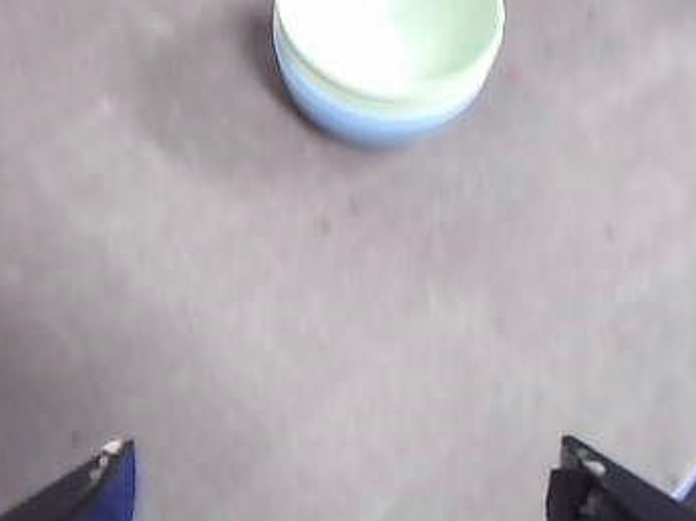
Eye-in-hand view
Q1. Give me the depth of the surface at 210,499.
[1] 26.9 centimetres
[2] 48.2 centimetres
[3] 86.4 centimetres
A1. 2

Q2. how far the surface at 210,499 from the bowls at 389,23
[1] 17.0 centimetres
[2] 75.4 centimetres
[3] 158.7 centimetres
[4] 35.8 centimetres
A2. 4

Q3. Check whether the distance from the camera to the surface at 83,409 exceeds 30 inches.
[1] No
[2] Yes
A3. 1

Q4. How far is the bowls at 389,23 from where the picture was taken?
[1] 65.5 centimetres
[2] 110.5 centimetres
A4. 1

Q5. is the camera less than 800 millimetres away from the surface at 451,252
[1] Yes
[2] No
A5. 1

